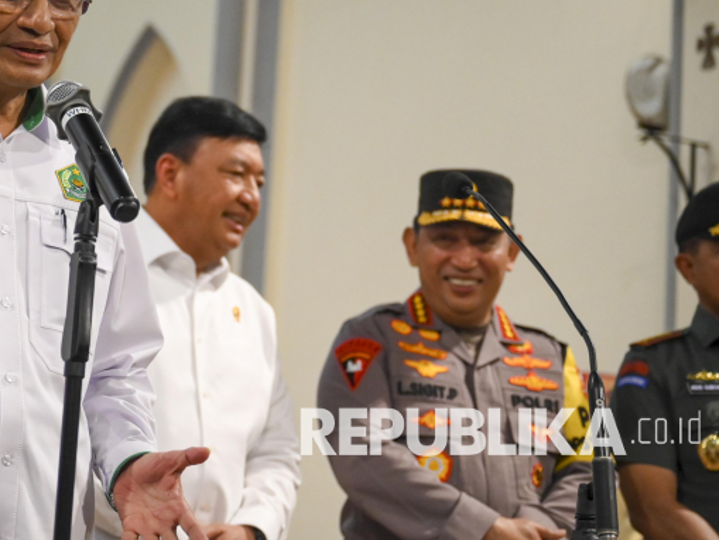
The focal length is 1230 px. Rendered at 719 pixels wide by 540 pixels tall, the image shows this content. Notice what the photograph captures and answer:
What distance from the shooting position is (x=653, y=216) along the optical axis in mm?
4636

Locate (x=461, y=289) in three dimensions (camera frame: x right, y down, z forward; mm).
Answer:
(245, 46, 3010)

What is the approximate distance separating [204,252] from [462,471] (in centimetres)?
79

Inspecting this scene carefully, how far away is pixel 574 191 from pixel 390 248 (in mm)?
804

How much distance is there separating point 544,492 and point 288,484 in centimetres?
62

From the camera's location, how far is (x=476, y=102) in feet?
16.7

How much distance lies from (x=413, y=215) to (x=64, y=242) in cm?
334

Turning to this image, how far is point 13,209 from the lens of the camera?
181 cm

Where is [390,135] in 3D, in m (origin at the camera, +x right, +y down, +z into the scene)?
(0.13, -0.57, 5.23)

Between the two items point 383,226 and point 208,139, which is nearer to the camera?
point 208,139

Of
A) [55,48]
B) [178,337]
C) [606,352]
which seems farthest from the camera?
[606,352]

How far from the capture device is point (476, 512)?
2712mm

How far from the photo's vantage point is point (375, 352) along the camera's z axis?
2.97m

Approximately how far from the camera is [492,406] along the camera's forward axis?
9.63 feet

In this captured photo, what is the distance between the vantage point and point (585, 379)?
11.5 feet

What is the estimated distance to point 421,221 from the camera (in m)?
3.10

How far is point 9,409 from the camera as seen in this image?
1.71m

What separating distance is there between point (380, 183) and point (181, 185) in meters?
2.35

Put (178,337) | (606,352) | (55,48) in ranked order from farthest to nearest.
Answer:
(606,352), (178,337), (55,48)

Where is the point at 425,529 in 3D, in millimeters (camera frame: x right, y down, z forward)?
(144, 568, 2739)

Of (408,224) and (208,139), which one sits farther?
(408,224)

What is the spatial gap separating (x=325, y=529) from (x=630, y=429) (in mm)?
2292
